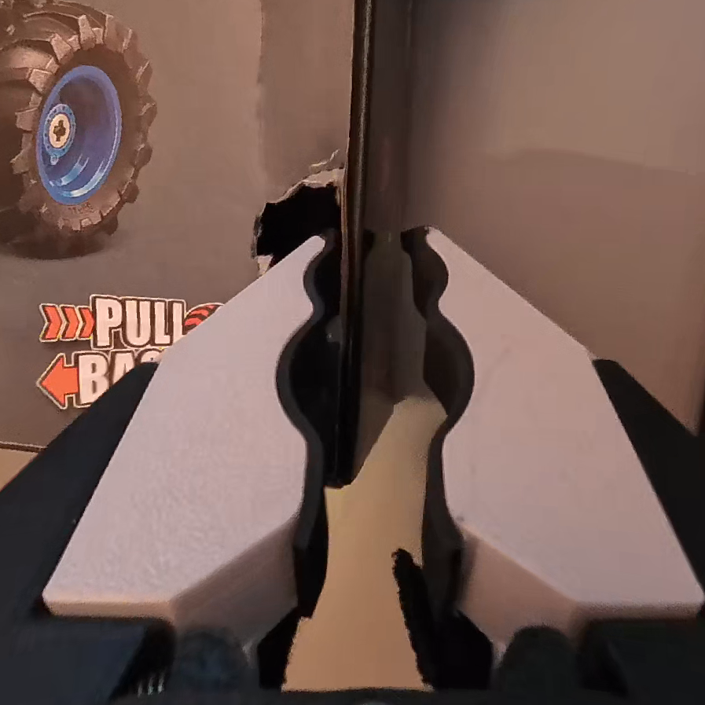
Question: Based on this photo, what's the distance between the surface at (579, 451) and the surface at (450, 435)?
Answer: ~1.6cm

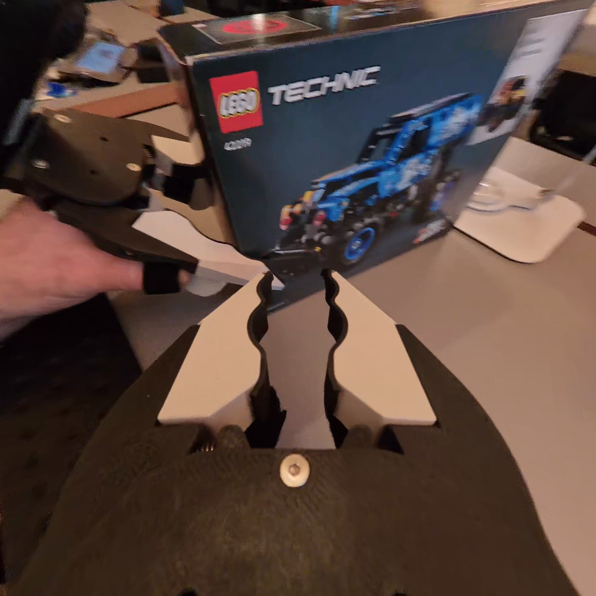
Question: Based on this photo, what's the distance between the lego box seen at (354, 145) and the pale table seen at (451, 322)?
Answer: ~18.9cm

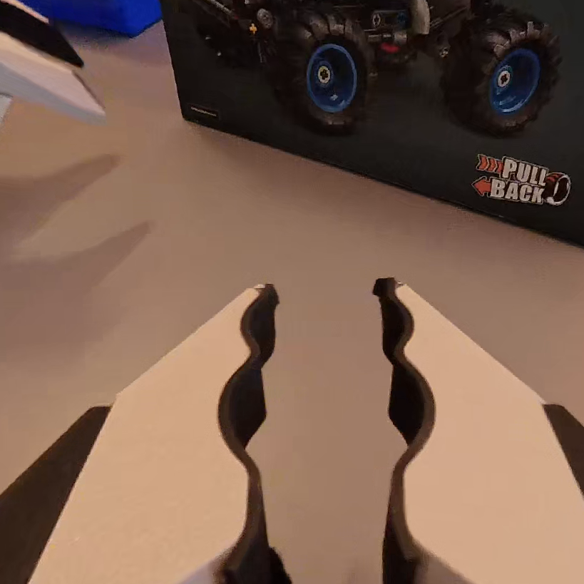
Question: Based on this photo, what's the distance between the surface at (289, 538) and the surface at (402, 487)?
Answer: ~13.0cm

